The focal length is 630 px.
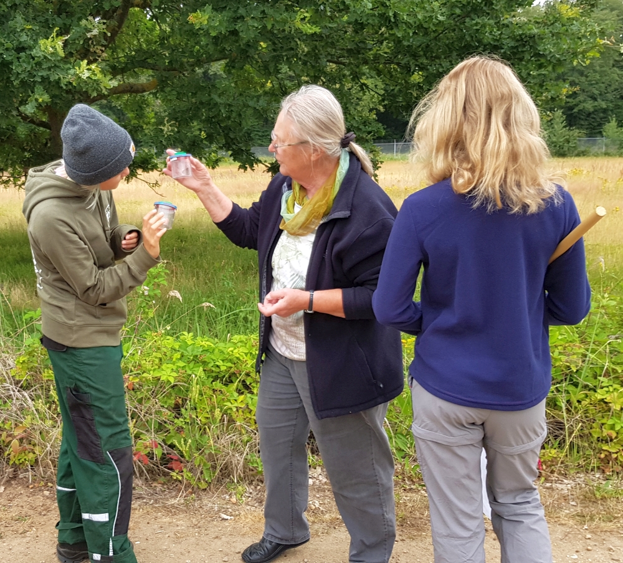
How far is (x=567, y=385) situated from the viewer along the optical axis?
375cm

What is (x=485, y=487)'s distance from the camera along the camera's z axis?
2107 millimetres

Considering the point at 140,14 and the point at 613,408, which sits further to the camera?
the point at 140,14

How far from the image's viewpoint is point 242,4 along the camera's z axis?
591 centimetres

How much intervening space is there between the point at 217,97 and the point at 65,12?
5.59ft

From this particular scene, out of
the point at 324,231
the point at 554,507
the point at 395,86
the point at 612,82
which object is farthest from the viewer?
the point at 612,82

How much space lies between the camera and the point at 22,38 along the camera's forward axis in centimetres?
529

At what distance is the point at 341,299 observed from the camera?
2.28 m

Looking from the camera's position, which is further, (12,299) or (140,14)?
(140,14)

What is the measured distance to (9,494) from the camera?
3.42 meters

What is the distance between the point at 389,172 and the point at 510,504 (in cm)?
1918

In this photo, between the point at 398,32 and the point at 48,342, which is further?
the point at 398,32

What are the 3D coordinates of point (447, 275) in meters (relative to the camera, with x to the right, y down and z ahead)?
(0.41, -0.02, 1.87)

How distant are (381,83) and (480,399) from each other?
7.19 meters

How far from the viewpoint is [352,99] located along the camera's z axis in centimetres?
770

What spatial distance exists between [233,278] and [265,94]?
2598mm

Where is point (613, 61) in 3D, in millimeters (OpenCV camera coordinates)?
(22808, -16594, 47344)

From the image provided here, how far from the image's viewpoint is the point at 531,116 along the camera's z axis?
5.96 ft

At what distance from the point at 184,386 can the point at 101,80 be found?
314cm

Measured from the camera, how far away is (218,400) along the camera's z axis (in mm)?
3609

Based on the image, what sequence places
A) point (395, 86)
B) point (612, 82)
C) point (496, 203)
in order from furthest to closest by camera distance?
point (612, 82) → point (395, 86) → point (496, 203)

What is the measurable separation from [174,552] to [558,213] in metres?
2.32

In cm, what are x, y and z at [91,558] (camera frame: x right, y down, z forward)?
(-93, 117, 264)
